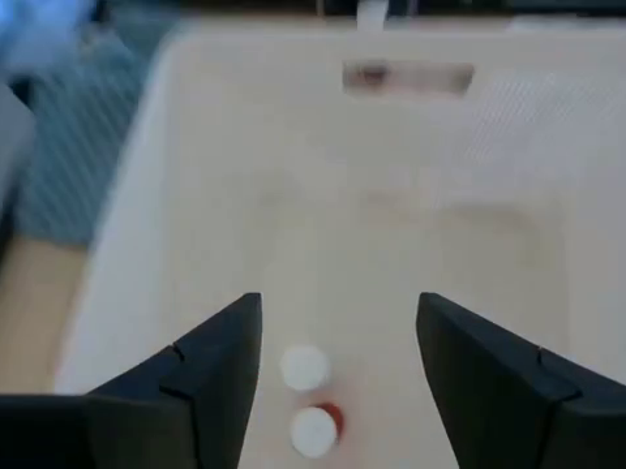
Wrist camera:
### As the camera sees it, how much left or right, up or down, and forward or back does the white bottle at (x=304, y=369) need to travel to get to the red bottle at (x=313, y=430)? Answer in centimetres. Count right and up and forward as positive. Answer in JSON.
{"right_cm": 0.4, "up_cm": -2.8, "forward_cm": -3.9}

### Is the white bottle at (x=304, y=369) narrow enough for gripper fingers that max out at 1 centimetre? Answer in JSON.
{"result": false}

